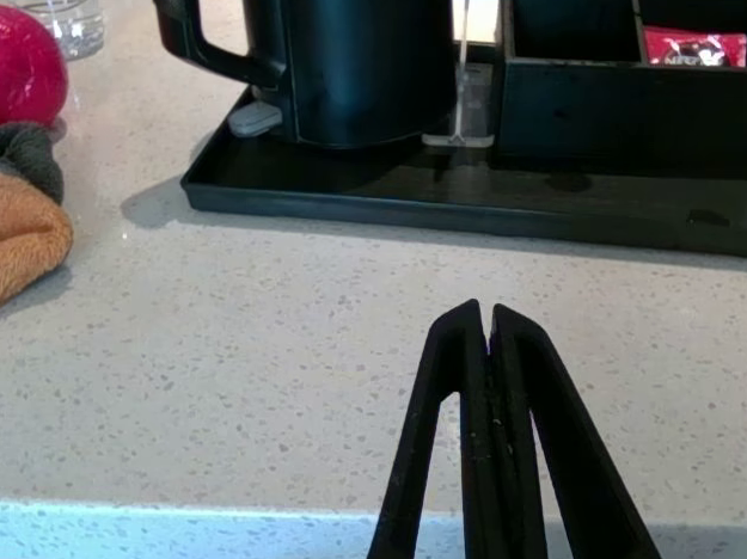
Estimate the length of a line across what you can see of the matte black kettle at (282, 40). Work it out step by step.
Actual size ~ 16.6 cm
Edge pixels: (163, 40), (452, 40)
Size in the image = 452 - 163 = 289 px
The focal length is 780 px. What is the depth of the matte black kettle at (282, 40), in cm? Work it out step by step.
Depth = focal length * actual size / size in the image = 780 * 16.6 / 289 = 44.8 cm
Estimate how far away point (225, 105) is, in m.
0.543
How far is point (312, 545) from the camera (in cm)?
30.1
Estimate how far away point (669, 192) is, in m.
0.462
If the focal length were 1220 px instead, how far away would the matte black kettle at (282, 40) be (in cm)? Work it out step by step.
Depth = focal length * actual size / size in the image = 1220 * 16.6 / 289 = 70.1 cm
